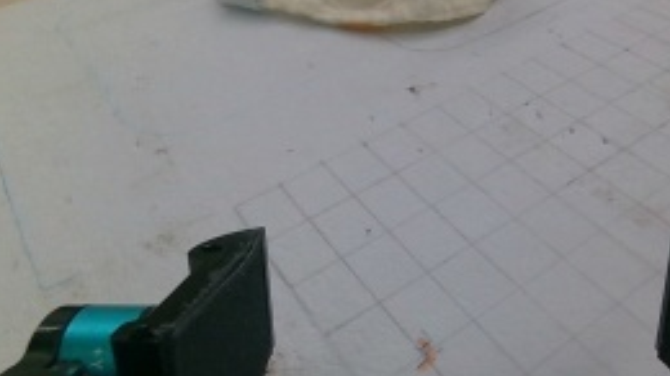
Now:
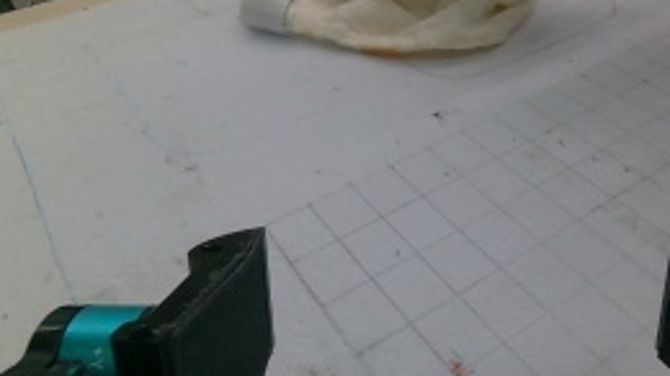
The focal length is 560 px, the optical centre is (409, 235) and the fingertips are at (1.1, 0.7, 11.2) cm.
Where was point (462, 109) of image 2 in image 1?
[438, 83]
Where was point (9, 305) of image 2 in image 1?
out of view
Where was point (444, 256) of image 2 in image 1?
[415, 233]
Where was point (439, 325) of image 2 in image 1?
[408, 304]
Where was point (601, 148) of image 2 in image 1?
[579, 120]
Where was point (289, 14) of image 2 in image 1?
out of view
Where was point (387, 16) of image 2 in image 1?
out of view
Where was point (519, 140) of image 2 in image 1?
[495, 113]
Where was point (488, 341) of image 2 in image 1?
[457, 318]
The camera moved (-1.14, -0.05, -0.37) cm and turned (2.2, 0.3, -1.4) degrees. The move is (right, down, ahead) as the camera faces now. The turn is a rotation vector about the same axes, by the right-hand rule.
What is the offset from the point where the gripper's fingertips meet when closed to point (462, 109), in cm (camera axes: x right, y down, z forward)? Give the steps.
Same point in image 1: (438, 83)
Lens distortion: small
With the camera's turn undone = (438, 83) rotated by (-2.2, -0.3, 1.4) degrees = (438, 107)
Disparity in x = 438 - 462 = -24 px
Pixels from centre = 438 - 409 = 29 px
Depth = (focal length × move right - pixels from centre × move ahead) / disparity = (560 × (-1.14) - 29 × (-0.37)) / (-24) = (-638.4 - (-10.73)) / (-24) = -627.67 / (-24) = 26.2 cm
Right of the camera = (x - centre x) × depth / focal length = (462 - 409) × 26.2 / 560 = 2.5 cm
Down from the camera = (y - centre y) × depth / focal length = (109 - 235) × 26.2 / 560 = -5.9 cm
Offset = (right, down, depth) - fingertips = (2.5, -5.9, 26.2) - (1.1, 0.7, 11.2) = (1.4, -6.6, 15.0) cm
Would closing now pinch that exact spot? no
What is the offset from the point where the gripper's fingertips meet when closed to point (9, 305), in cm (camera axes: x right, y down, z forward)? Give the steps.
Same point in image 1: out of view, so can't triangulate
Estimated depth ≈ 19.3 cm
Right of the camera ≈ -14.0 cm
Down from the camera ≈ 2.4 cm
Offset = (right, down, depth) - fingertips = (-14.0, 2.4, 19.3) - (1.1, 0.7, 11.2) = (-15.1, 1.7, 8.1) cm
Would closing now pinch that exact spot? no
